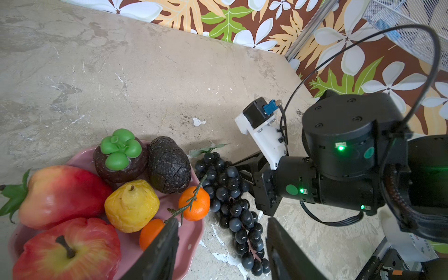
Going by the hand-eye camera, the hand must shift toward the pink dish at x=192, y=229 down.
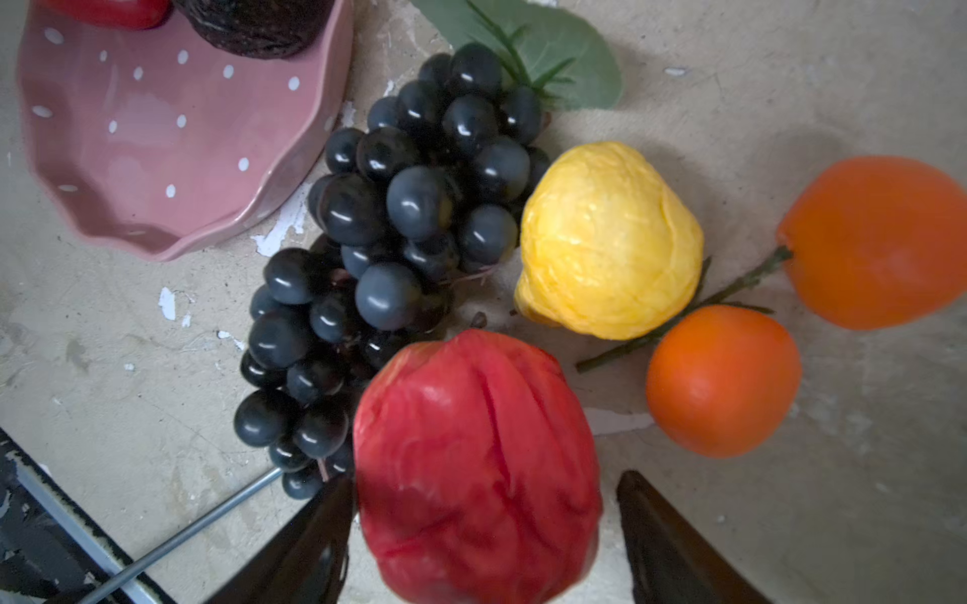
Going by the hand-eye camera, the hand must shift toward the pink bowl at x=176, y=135 up.
